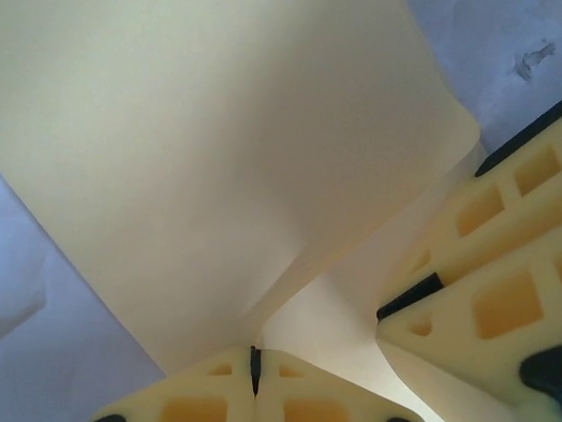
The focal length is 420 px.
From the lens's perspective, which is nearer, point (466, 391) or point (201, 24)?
point (466, 391)

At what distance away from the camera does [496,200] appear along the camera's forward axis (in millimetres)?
85

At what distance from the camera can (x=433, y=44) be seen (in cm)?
11.0

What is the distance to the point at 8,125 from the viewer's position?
79 mm

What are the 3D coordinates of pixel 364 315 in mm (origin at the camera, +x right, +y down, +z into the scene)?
(21, 26, 106)

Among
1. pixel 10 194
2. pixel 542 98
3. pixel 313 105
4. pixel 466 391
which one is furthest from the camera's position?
pixel 542 98

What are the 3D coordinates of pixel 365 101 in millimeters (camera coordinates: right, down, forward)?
(20, -27, 105)

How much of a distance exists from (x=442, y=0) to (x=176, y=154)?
0.079m

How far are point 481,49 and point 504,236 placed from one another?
66 mm

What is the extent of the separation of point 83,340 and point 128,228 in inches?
1.00

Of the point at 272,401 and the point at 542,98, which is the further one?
the point at 542,98

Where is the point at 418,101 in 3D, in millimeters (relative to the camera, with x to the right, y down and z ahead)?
(35, -28, 110)

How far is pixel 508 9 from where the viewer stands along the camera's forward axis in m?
0.118

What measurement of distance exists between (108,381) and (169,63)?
6.9 cm

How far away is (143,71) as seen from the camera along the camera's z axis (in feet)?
0.287

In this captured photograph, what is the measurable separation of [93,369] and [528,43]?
0.453 ft

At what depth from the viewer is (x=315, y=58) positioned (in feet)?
0.328

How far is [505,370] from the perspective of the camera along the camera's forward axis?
52 mm

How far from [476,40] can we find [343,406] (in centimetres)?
9.9

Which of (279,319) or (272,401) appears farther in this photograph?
(279,319)

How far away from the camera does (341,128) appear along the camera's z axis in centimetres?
10.3

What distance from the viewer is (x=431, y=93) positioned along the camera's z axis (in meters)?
0.111

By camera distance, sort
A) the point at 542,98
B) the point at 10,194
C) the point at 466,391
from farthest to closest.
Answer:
1. the point at 542,98
2. the point at 10,194
3. the point at 466,391
